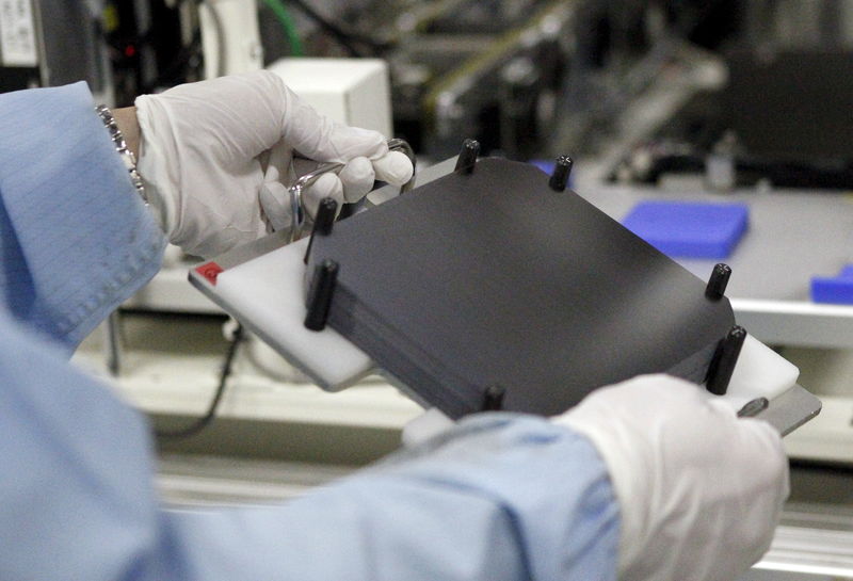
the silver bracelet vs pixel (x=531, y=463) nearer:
Pixel (x=531, y=463)
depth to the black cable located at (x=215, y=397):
0.948 metres
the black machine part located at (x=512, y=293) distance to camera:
0.641 metres
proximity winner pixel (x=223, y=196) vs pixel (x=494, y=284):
Pixel (x=494, y=284)
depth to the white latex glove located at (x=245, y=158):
0.767 metres
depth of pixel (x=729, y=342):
0.642 metres
